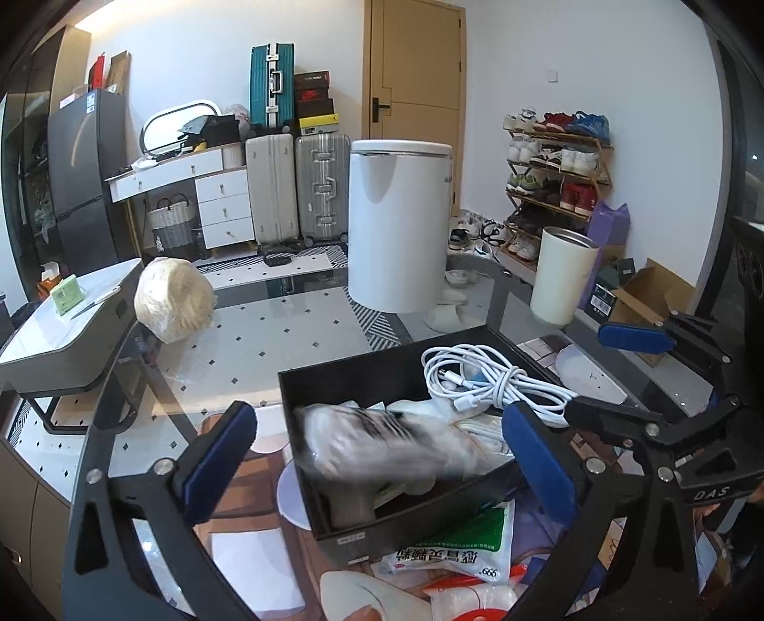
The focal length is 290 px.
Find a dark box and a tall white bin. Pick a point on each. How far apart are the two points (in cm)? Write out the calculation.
Dark box: pixel (388, 376), depth ≈ 21.6 cm
Tall white bin: pixel (399, 206), depth ≈ 32.3 cm
Gap across the image ≈ 17.4 cm
Depth gap = 32.3 - 21.6 = 10.7 cm
Distance = √(gap across the image² + depth gap²) = √(17.4² + 10.7²) = 20.4 cm
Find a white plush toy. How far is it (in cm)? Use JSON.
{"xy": [173, 294], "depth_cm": 29.0}
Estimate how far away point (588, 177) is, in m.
1.067
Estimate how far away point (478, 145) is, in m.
2.140
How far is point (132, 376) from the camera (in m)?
0.259
